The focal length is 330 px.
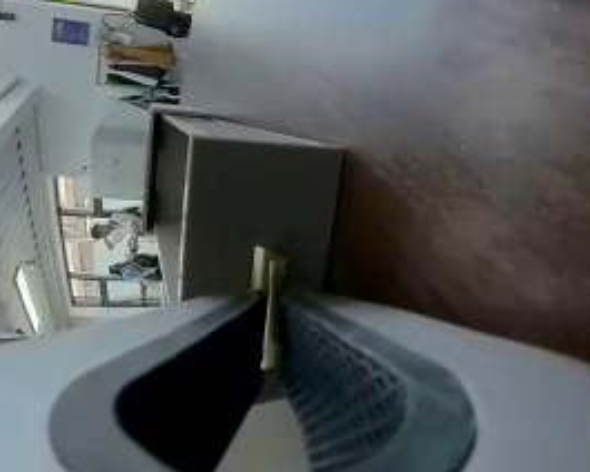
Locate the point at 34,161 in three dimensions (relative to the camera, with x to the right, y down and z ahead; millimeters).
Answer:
(-3656, -814, 3903)

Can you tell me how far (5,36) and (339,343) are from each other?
16.071 ft

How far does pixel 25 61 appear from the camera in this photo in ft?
9.844

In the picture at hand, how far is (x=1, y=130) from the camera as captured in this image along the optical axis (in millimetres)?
2513

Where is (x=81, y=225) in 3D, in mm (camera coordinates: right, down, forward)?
(-3589, 15, 5191)

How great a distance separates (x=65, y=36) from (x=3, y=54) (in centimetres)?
88.7

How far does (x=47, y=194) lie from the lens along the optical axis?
174.45 inches

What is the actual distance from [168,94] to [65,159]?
2.027m

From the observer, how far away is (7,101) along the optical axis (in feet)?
9.185

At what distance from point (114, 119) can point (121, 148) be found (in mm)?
490

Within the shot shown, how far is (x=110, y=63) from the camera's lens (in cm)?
310.0

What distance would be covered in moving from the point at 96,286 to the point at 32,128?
3.371 m

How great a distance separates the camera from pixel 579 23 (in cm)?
9.4

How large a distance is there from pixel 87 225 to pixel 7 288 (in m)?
1.966

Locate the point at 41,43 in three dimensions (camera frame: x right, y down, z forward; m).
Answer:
(-3.106, -2.104, 2.931)

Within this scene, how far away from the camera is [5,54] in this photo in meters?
2.852

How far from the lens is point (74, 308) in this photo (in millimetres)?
6083

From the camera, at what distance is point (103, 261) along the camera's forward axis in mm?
5796
